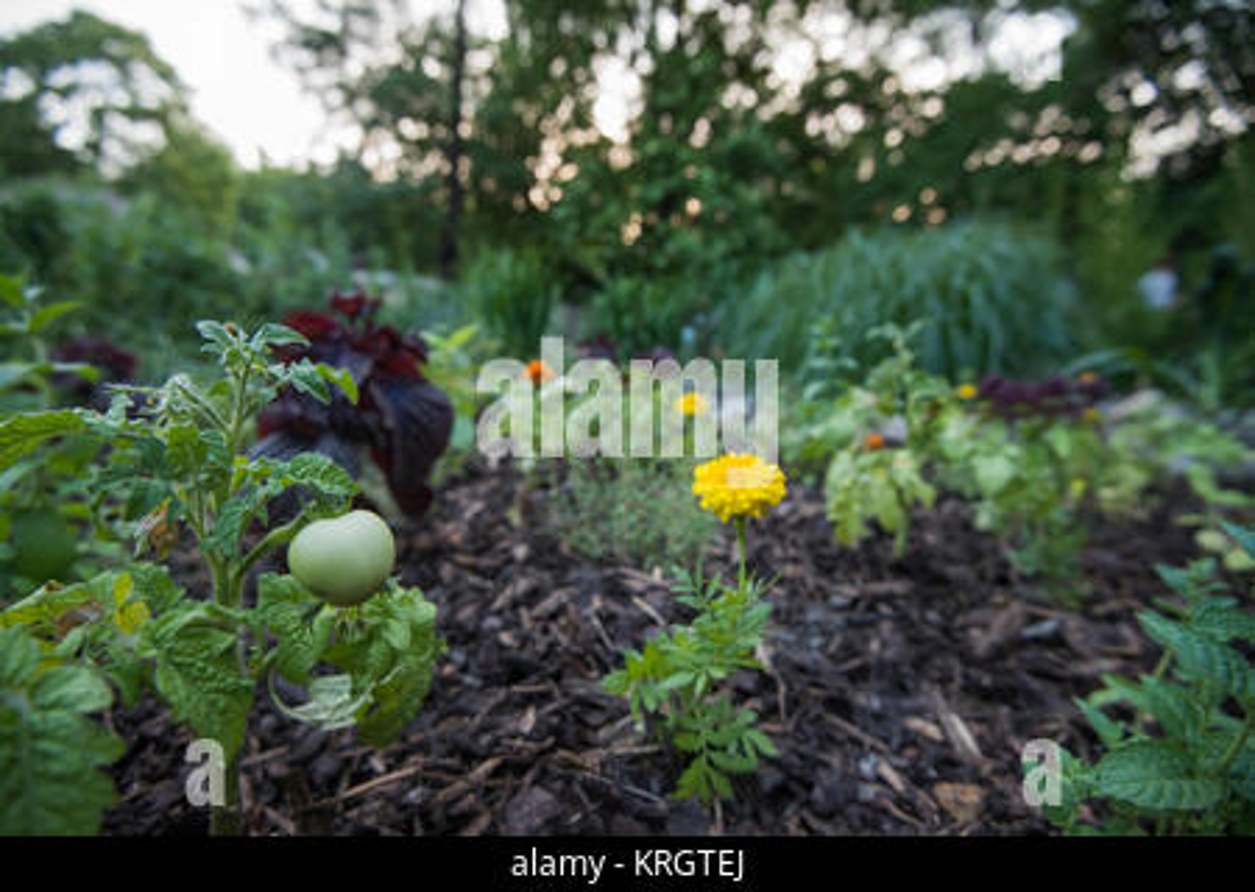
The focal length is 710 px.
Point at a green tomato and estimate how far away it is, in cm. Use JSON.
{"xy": [344, 558], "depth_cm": 38.2}
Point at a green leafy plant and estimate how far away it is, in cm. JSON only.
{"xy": [709, 645], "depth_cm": 48.5}
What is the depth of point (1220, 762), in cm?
44.4
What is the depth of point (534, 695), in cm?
61.3
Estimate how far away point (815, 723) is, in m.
0.627
